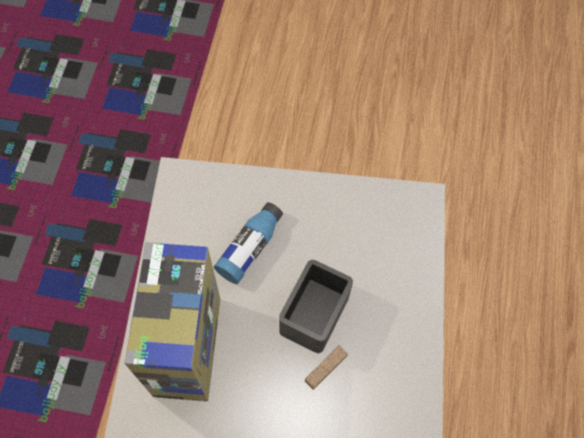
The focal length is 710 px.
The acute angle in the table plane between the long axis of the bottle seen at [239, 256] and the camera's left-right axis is 57°.
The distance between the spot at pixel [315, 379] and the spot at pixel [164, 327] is 246 mm.
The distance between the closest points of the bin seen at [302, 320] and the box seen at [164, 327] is 86 mm.
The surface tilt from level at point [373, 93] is 0°.
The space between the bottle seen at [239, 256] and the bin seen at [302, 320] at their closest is 71 mm.
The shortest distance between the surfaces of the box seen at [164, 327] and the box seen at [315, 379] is 125 mm.
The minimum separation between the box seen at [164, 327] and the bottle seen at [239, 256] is 28 mm.
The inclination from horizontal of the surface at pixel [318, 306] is 0°.
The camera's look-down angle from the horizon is 65°.
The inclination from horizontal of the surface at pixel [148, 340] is 0°.
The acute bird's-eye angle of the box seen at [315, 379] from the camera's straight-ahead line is 44°.
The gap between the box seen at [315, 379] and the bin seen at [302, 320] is 12 mm.
